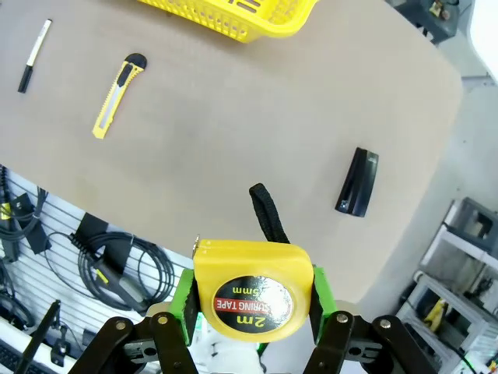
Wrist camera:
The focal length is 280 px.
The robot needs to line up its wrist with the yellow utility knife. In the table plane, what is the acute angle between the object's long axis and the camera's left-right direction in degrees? Approx. 56°.
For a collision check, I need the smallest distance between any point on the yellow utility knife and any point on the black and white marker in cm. Approx. 16.0 centimetres.
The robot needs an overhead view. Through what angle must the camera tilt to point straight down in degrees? Approx. 16°.
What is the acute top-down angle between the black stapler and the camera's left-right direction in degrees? Approx. 73°.
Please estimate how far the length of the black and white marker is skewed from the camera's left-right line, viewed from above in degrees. Approx. 68°.
